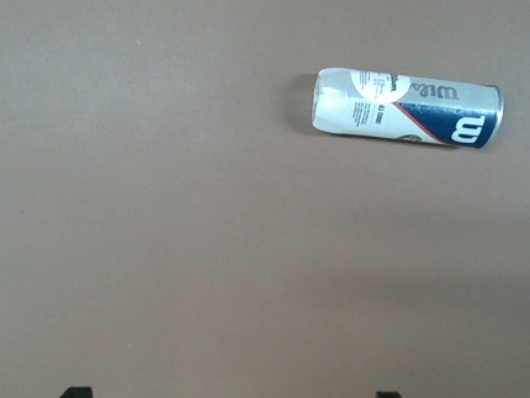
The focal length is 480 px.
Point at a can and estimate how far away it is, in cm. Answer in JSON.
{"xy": [358, 102], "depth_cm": 54.2}
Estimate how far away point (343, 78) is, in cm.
54.5
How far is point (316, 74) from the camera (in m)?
0.605
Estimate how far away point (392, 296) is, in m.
0.662
